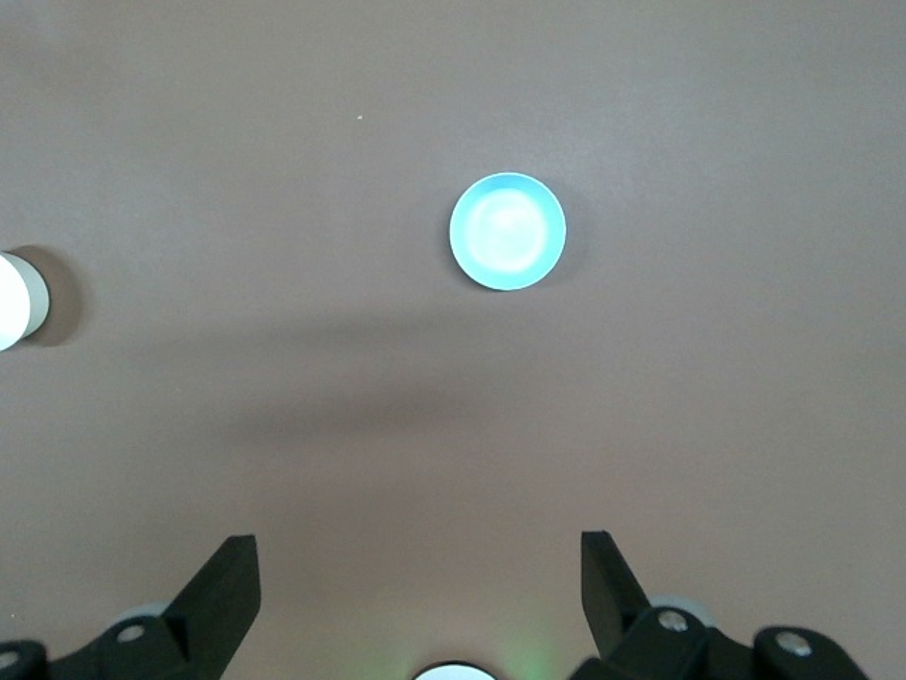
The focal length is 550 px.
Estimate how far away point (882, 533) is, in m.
0.66
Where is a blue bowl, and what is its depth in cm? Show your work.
Pixel: (507, 231)
Opposite edges: (507, 173), (507, 291)
Apparent size = 291 - 173 = 118 px
Actual size: about 12.5 cm
Distance from the camera = focal length * actual size / apparent size = 550 * 12.5 / 118 = 58.3 cm
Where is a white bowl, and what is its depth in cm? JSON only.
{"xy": [16, 301], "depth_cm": 58.0}
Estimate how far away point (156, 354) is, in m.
0.65
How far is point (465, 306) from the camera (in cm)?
62.6
